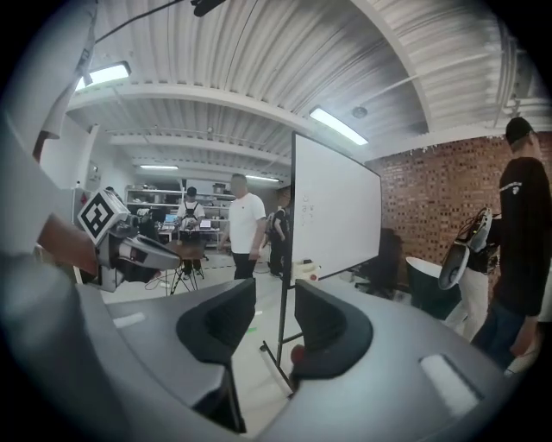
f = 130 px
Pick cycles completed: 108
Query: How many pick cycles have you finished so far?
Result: I have finished 108 pick cycles.
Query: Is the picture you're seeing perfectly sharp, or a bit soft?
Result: It's a bit soft, with blurry detail in the background.
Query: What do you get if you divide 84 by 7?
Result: 84 divided by 7 is 12.
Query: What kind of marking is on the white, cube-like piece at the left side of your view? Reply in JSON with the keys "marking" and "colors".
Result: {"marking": "square fiducial-style tag pattern", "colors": ["black", "white"]}
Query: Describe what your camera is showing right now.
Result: A wide fisheye view of a bright indoor workspace shows dark gripper fingers in front, a whiteboard on a stand, several people standing around, and a brick wall on the right.
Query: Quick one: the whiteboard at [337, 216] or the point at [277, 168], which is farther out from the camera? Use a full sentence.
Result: Between the point at [277, 168] and the whiteboard at [337, 216], the one lying at greater depth is the point at [277, 168].
